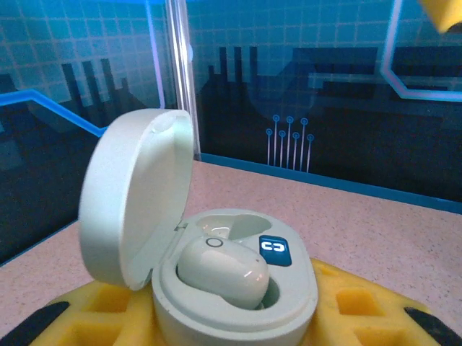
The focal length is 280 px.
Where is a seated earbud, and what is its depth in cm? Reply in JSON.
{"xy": [215, 264], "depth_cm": 5.9}
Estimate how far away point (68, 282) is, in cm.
43.0
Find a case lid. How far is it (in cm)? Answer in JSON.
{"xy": [119, 226], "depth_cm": 4.7}
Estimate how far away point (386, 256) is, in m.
0.445
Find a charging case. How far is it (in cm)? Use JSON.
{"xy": [135, 233], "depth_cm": 6.7}
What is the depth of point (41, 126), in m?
0.510
